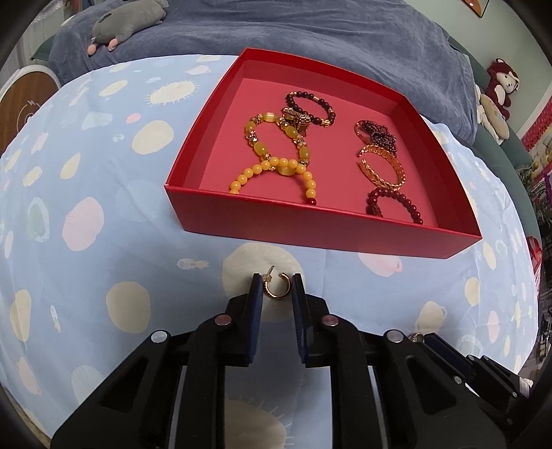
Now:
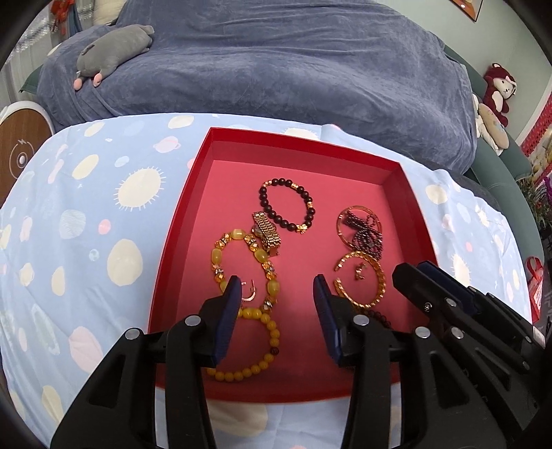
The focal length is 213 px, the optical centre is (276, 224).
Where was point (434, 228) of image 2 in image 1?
hidden
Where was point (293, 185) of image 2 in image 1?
[315, 97]
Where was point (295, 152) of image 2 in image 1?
[316, 75]
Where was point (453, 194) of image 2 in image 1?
[454, 144]
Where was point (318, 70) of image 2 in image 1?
[327, 44]
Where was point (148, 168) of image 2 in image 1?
[182, 81]
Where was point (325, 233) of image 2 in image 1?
[345, 132]
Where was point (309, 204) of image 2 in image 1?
[330, 110]
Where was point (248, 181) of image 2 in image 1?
[275, 92]
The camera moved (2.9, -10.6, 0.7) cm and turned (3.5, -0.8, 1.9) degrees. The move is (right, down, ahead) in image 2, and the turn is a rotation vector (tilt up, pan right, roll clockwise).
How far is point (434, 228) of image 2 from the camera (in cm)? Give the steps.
Match in image 1: hidden, so can't triangulate
Depth by eye ≈ 25.6 cm
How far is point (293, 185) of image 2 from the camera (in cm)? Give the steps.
Match in image 1: (315, 97)
Lens distortion: too large to triangulate
Depth by eye ≈ 23.8 cm
